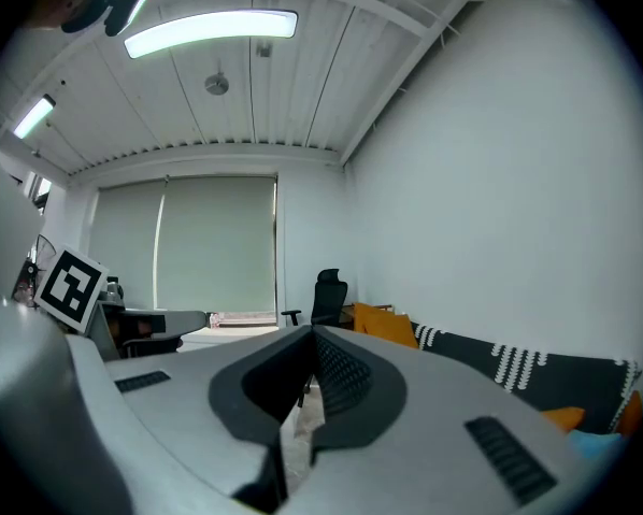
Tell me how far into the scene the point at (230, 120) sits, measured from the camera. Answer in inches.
That's 53.2 inches.
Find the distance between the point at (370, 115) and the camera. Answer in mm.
Somewhere near 1247 millimeters.
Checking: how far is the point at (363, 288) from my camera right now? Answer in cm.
Somewhere near 193.4 centimeters.
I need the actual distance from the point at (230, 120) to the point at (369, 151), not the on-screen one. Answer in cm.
166.9 centimeters or so.
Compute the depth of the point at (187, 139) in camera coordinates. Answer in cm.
I'd say 143.1 centimeters.
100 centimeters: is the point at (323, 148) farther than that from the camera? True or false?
True.
